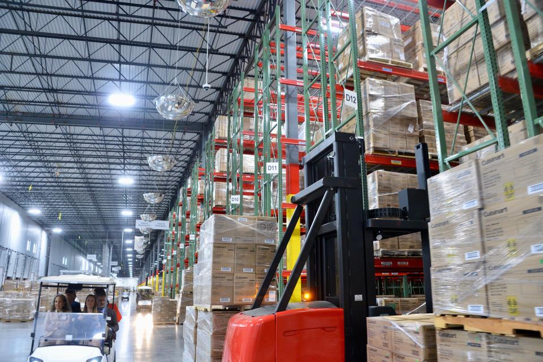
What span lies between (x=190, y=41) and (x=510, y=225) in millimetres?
14607

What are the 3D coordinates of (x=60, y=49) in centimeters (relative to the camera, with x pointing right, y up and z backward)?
(-813, 505, -1620)

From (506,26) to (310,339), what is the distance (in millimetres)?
3869

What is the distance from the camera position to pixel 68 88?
1916 cm

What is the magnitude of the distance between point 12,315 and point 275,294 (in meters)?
17.9

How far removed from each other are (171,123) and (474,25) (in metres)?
18.8

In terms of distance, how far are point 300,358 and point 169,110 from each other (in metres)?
7.64

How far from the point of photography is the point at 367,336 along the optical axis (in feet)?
11.1

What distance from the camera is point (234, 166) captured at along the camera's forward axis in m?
13.3

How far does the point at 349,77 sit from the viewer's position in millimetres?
7473

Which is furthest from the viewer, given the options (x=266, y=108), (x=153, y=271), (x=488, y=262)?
(x=153, y=271)

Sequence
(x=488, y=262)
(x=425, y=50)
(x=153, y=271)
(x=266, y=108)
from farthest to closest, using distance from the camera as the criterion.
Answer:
(x=153, y=271) → (x=266, y=108) → (x=425, y=50) → (x=488, y=262)

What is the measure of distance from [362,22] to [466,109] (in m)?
2.91

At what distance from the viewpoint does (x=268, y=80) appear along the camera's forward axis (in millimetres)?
10844

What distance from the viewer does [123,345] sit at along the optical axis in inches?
482

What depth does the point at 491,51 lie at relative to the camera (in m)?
4.30

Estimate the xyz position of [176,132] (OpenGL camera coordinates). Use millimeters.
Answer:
(-5409, 2728, -23906)

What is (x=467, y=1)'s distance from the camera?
519 centimetres

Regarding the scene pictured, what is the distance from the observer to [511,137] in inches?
191

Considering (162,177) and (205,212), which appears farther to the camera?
(162,177)

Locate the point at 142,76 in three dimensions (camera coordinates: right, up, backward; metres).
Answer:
(-5.57, 4.48, -18.14)

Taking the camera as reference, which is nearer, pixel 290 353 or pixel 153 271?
pixel 290 353

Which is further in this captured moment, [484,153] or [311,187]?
[484,153]
